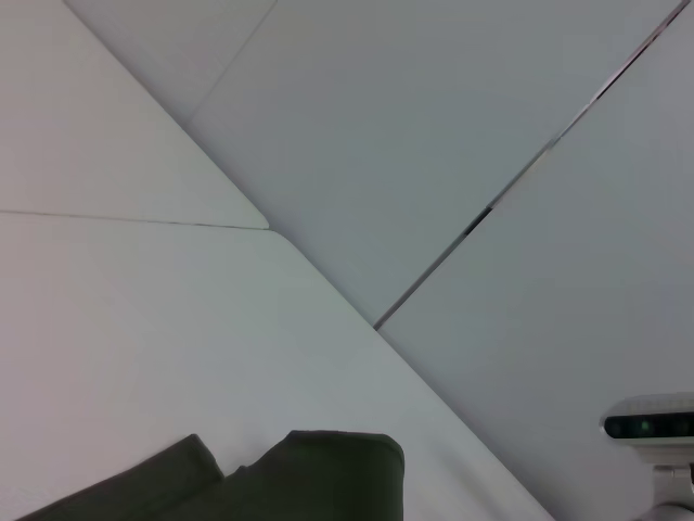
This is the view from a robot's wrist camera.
**Question:** Estimate the distance between the camera and the spot at [104, 243]. (Unit: centimeters)
**Answer:** Approximately 51.1 centimeters.

**Question:** Less than 110 centimeters between the lens and the spot at [197, 304]? Return a boolean.
**Answer:** True

**Question:** Please tell me the depth of the spot at [110, 147] as seen from the camera. (Unit: centimeters)
**Answer:** Approximately 66.9 centimeters.

**Question:** Is it the spot at [642, 264] or the spot at [151, 442] that's farther from the camera?
**Answer:** The spot at [642, 264].

**Question:** Calculate the distance from the spot at [197, 304] to the spot at [151, 442]. (Unit: centimeters)
**Answer:** Approximately 17.7 centimeters.

**Question:** distance from the spot at [464, 367] to the spot at [689, 226], in centimeters?
**Answer:** Approximately 27.8 centimeters.

